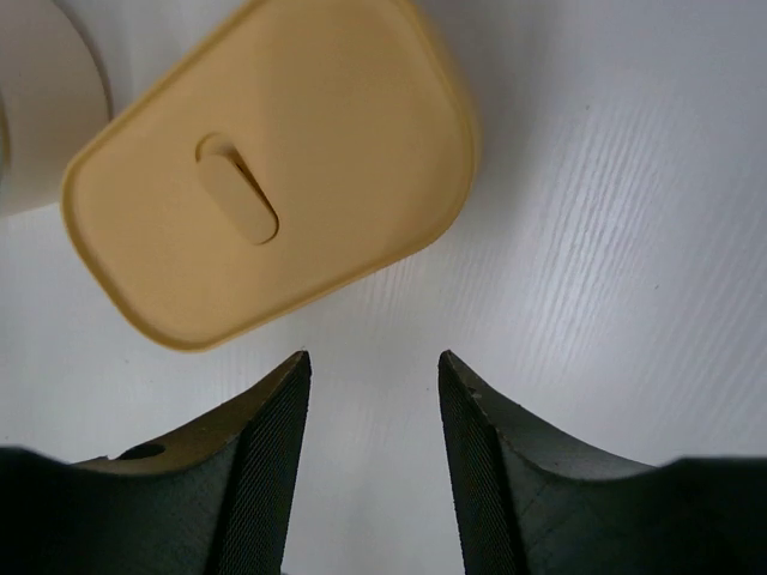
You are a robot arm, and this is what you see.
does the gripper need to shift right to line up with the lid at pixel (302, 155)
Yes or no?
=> no
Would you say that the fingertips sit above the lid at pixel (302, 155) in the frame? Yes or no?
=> no
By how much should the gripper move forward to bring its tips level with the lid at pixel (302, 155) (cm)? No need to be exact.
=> 7cm
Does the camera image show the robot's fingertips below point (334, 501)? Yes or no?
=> no
